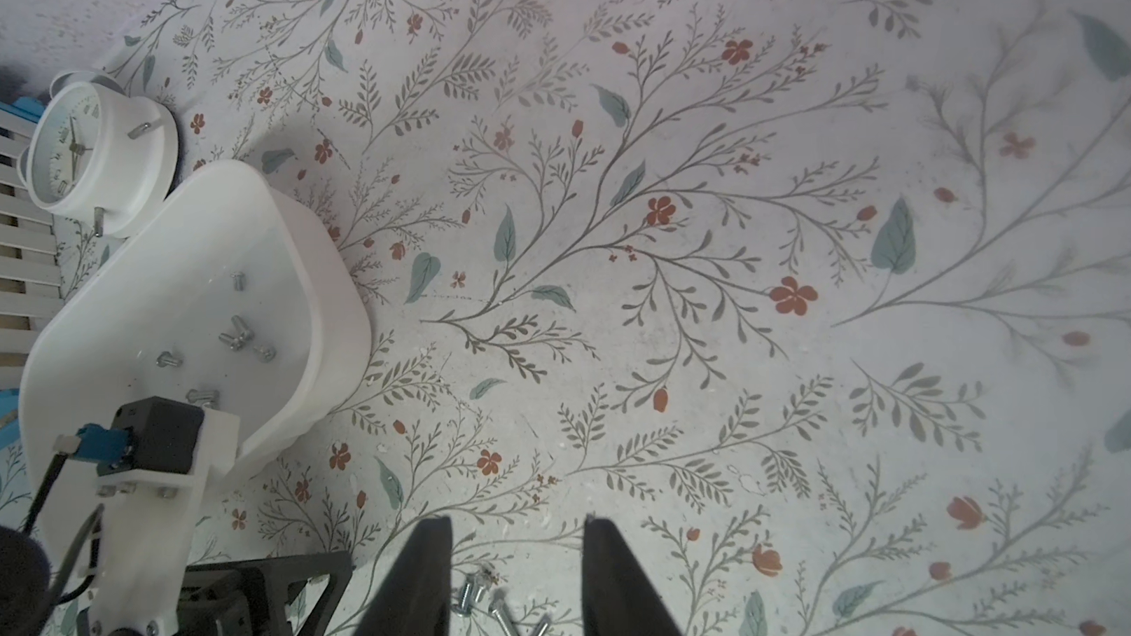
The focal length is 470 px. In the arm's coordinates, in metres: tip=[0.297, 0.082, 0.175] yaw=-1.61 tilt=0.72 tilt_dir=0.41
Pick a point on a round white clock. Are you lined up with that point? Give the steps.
Round white clock: at (96, 164)
Where the gripper would land if lowered straight down: (627, 440)
Offset right in the picture ≈ -0.374 m
Offset up in the picture ≈ 0.170 m
Picture right, in the arm's axes = (cos(yaw), sin(yaw)) = (cos(-1.61), sin(-1.61)) = (-0.039, -0.999)
Picture up, in the arm's axes = (-sin(yaw), cos(yaw)) = (0.999, -0.039)
Move = offset right × picture right + offset up × picture up = -0.374 × (-0.039, -0.999) + 0.170 × (0.999, -0.039) = (0.184, 0.367) m
Goal = tip + move = (0.297, 0.082) + (0.184, 0.367) = (0.481, 0.449) m
Distance to move = √(0.184² + 0.367²) = 0.411 m
Lined up (within 0.02 m)? 0.411 ≥ 0.02, so no
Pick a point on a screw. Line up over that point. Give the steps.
Screw: at (498, 611)
Where the gripper would land if lowered straight down: (627, 440)
Offset right in the picture ≈ -0.071 m
Offset up in the picture ≈ -0.087 m
Picture right, in the arm's axes = (cos(yaw), sin(yaw)) = (cos(-1.61), sin(-1.61)) = (-0.039, -0.999)
Picture up, in the arm's axes = (-sin(yaw), cos(yaw)) = (0.999, -0.039)
Move = offset right × picture right + offset up × picture up = -0.071 × (-0.039, -0.999) + (-0.087) × (0.999, -0.039) = (-0.084, 0.074) m
Goal = tip + move = (0.297, 0.082) + (-0.084, 0.074) = (0.213, 0.156) m
Distance to move = √((-0.084)² + 0.074²) = 0.112 m
Lined up before the move (within 0.02 m)? 0.112 ≥ 0.02, so no
